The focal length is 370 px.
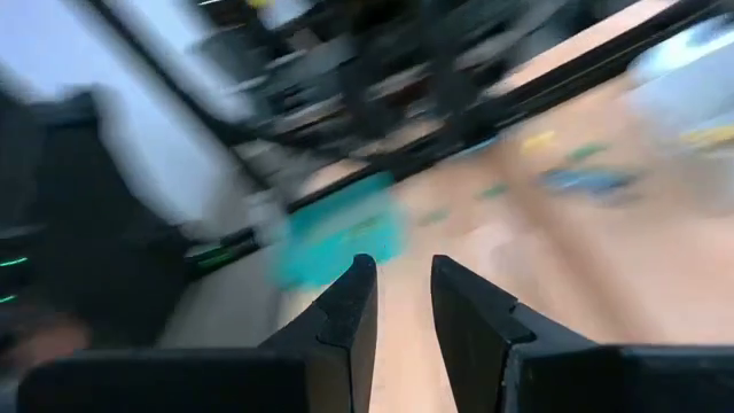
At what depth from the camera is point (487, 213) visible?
494 mm

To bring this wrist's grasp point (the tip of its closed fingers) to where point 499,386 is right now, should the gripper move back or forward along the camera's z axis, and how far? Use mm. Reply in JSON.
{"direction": "back", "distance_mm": 47}

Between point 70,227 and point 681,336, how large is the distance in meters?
0.800

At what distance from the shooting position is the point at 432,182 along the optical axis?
0.599 meters

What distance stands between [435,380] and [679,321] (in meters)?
0.216

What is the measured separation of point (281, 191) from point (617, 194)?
20.01 inches

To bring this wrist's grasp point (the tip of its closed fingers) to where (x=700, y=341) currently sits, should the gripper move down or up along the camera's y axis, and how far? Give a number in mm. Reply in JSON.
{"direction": "down", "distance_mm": 87}

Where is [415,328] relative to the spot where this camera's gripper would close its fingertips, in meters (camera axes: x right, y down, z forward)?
(0.037, 0.122, 0.315)

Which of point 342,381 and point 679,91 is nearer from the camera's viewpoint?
point 342,381

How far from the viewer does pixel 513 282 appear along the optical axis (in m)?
0.402

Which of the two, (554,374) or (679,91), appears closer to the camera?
(554,374)

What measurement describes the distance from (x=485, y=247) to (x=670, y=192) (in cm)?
19.7

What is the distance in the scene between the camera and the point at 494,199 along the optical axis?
505mm

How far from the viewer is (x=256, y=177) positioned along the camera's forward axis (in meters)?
0.633

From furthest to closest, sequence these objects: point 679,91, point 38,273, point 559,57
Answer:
point 559,57 > point 38,273 > point 679,91

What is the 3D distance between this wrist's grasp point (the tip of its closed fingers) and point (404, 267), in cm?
39.8

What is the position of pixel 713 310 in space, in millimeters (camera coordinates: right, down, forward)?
(272, 84, 295)

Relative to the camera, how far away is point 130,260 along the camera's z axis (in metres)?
0.664

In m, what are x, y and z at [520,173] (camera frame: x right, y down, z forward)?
(0.202, -0.045, 0.514)

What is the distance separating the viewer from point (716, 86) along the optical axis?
393 millimetres

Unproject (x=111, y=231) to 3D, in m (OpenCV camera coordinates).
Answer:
(-0.460, 0.044, 0.646)

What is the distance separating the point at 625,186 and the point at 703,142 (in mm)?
85

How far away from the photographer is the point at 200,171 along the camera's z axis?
3.244 m

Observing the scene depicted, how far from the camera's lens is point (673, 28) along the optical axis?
21.25 inches

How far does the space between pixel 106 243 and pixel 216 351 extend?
0.752 meters

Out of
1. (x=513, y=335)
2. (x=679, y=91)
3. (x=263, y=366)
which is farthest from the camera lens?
(x=679, y=91)

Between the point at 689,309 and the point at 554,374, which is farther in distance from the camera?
the point at 689,309
